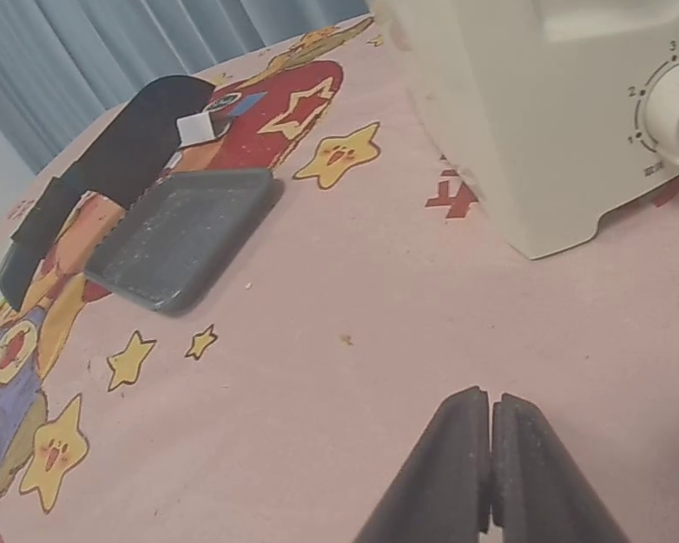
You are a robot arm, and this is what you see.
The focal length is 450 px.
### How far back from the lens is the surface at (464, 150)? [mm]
151

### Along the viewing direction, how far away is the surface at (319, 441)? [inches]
6.4

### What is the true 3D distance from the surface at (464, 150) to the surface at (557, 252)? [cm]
5.1

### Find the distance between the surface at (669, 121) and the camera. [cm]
9.9

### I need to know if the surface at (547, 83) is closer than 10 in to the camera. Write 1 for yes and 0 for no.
1

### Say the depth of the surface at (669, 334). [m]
0.111

